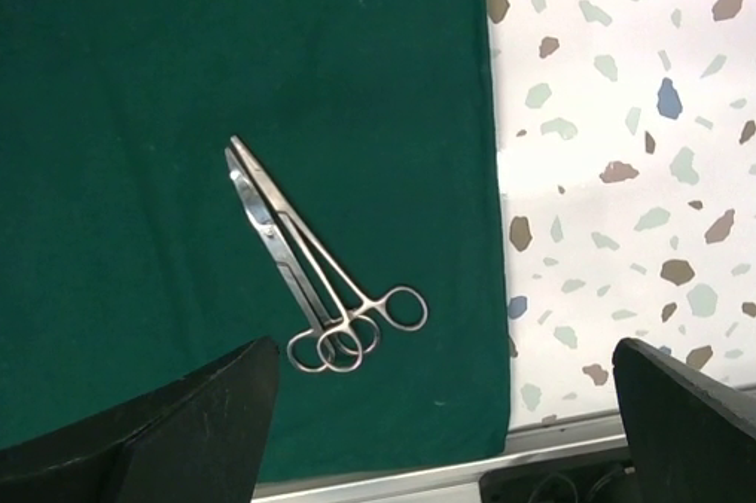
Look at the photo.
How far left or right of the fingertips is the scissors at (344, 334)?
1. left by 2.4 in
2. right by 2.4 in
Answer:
1
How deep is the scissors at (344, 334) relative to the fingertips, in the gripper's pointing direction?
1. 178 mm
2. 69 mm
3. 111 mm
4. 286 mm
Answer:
3
